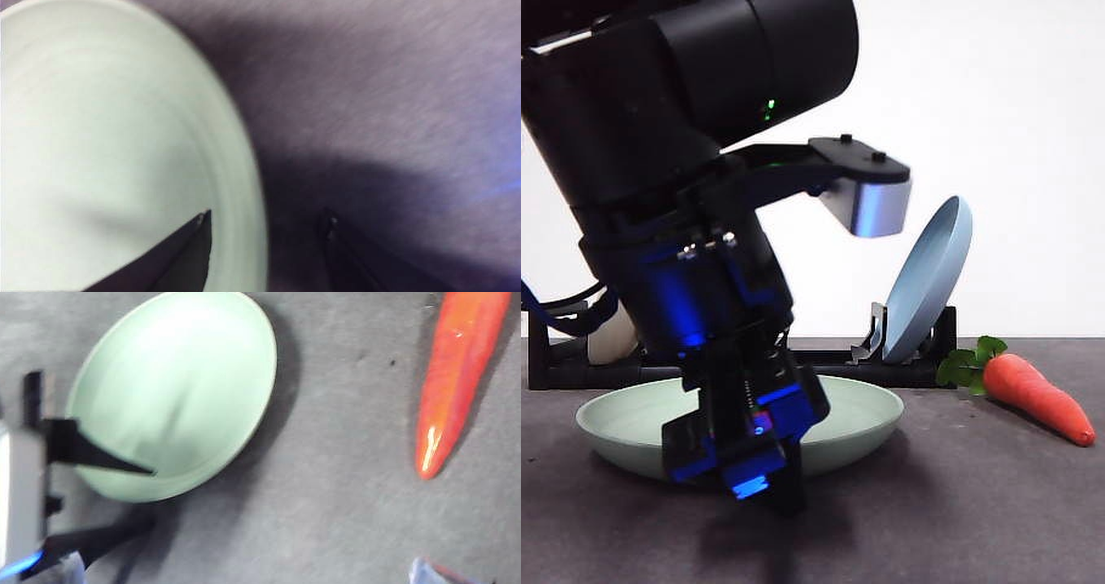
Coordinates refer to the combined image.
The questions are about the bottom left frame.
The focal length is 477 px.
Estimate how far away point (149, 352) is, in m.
0.45
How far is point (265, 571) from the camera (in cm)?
32.8
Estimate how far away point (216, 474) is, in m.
0.37
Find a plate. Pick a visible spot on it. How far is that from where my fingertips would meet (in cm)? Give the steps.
Where the fingertips would meet: at (251, 570), depth ≈ 13.4 cm
Plate: at (181, 374), depth ≈ 42.6 cm
Ahead = object depth - fingertip depth = 42.6 - 13.4 = 29.2 cm
Right of the fingertips ≈ -6.3 cm
Down from the fingertips ≈ -12.0 cm
Straight-line distance = √(ahead² + right² + down²) = √(29.2² + (-6.3)² + (-12.0)²) = 32.2 cm
